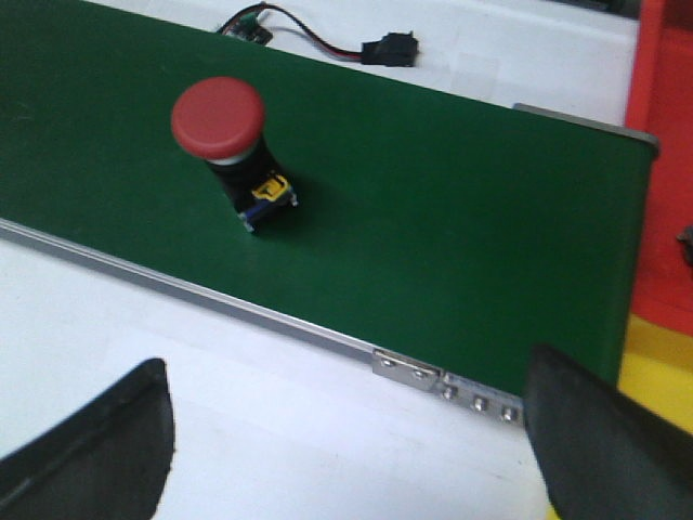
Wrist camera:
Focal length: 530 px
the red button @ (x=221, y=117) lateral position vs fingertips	54 millimetres left
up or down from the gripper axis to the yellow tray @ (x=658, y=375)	down
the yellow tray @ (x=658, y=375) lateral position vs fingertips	175 millimetres right
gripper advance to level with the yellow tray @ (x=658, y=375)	164 millimetres
